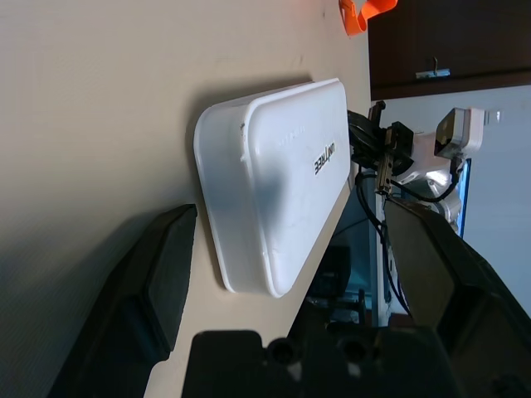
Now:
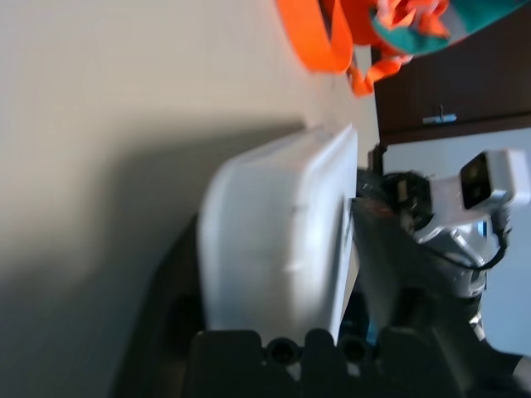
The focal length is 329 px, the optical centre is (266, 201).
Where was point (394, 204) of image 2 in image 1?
[381, 148]
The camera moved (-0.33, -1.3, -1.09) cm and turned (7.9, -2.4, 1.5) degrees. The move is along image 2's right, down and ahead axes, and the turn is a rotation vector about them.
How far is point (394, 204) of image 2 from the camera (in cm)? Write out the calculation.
In image 1: (381, 148)
Lens distortion: small
With the camera's turn undone = (381, 148) rotated by (-7.9, 2.4, -1.5) degrees = (394, 190)
Disparity in y = 190 - 204 = -14 px
Pixels from centre = 190 - 201 = -11 px
Depth = (focal length · move down - pixels from centre · move ahead) / disparity = (329 · (-1.3) - (-11) · (-1.09)) / (-14) = (-427.7 - 11.99) / (-14) = -439.69 / (-14) = 31.4 cm
